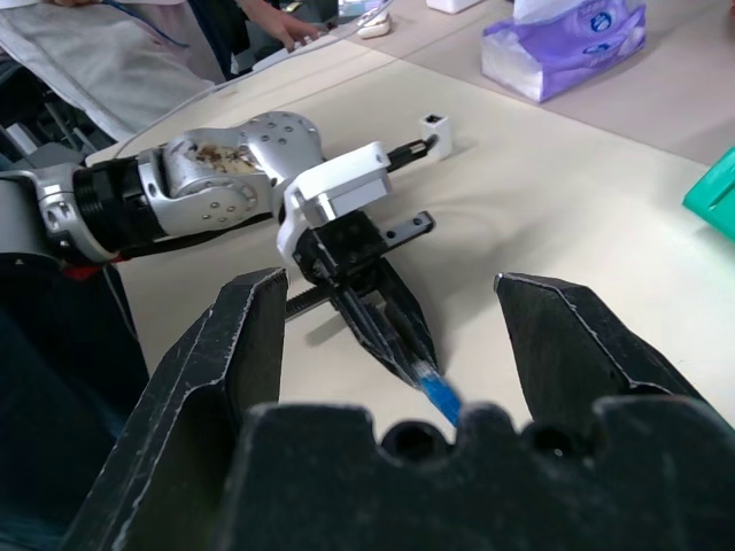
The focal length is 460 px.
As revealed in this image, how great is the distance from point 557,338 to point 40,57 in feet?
3.34

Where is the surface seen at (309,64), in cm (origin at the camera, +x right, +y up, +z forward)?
(-7.8, 31.3, 67.4)

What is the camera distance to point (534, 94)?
41.1 cm

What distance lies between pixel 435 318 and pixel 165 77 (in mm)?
786

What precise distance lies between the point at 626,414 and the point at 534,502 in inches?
0.85

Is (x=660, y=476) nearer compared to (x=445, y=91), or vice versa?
(x=660, y=476)

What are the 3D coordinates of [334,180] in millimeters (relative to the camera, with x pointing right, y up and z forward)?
(-13, 47, 228)

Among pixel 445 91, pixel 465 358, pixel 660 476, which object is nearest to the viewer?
pixel 660 476

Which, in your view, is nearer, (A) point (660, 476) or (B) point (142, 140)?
(A) point (660, 476)

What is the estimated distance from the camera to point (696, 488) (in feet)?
0.17

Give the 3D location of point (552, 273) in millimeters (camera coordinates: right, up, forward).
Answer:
(118, 0, 278)

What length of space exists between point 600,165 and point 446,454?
341 millimetres

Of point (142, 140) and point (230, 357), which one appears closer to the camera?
point (230, 357)

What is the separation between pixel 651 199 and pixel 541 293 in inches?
10.72

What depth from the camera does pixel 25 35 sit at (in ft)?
2.56

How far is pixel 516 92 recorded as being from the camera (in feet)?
1.43

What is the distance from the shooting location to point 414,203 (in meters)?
0.36

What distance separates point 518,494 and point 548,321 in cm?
4.0

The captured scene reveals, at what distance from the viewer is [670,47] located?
40.5 cm

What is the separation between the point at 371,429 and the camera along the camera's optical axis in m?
0.06

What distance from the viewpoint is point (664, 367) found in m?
0.07

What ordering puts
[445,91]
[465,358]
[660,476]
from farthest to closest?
[445,91], [465,358], [660,476]

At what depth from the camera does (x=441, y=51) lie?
0.56m
